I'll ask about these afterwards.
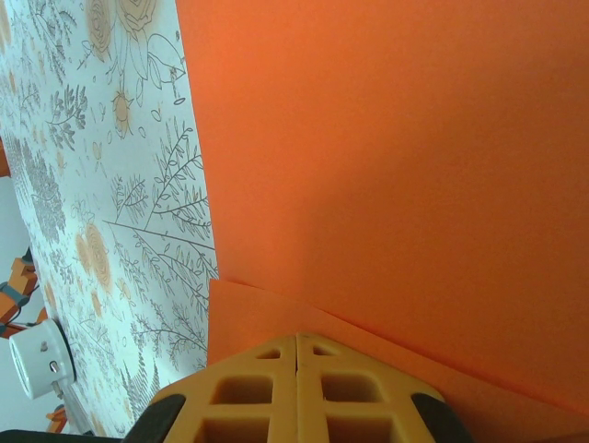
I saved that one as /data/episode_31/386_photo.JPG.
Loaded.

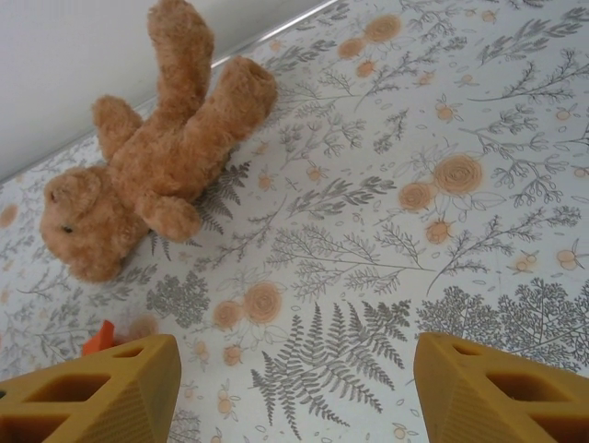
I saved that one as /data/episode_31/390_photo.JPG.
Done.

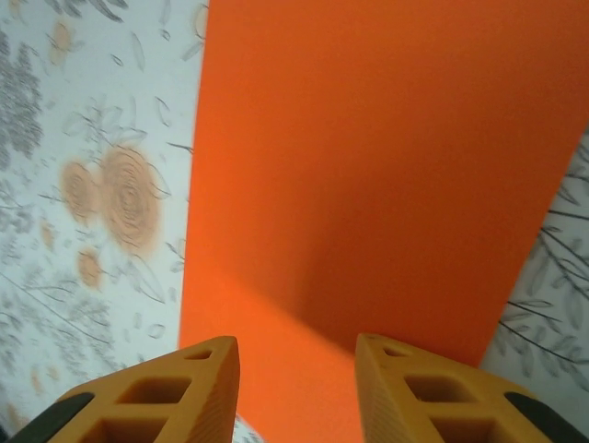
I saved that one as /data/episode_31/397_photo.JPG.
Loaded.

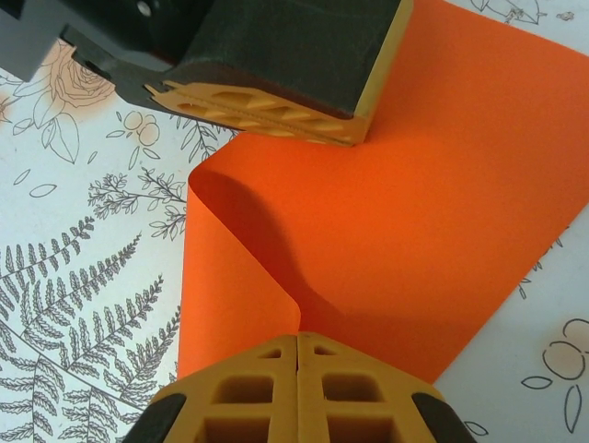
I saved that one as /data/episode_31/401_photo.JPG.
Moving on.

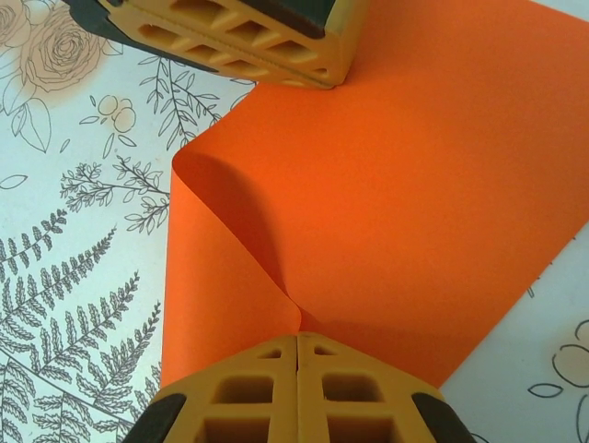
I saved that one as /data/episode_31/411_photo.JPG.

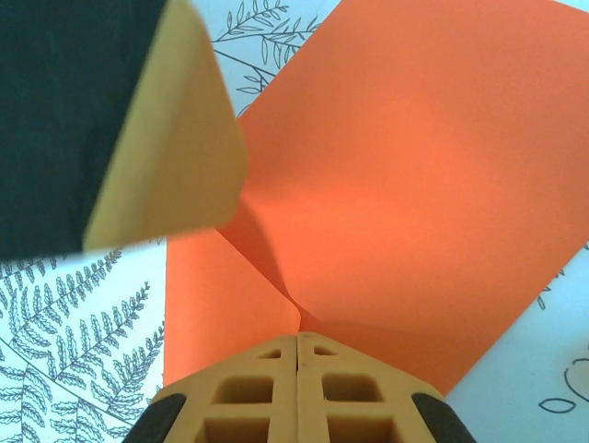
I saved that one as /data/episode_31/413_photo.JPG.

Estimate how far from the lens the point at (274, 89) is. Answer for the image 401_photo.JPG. roughly 6.7cm
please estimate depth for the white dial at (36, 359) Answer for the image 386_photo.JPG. roughly 41.0cm
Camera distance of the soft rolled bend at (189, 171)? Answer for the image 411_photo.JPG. roughly 11.5cm
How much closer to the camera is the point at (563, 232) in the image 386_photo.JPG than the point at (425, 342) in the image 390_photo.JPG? 4.1cm
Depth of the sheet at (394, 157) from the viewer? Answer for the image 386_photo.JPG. roughly 6.3cm
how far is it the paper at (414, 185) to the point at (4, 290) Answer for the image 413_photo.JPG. roughly 14.8cm
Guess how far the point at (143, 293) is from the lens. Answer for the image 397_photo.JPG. roughly 15.6cm
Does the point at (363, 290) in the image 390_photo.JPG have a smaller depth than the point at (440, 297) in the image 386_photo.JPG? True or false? false
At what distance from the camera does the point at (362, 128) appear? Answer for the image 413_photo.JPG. roughly 10.8cm
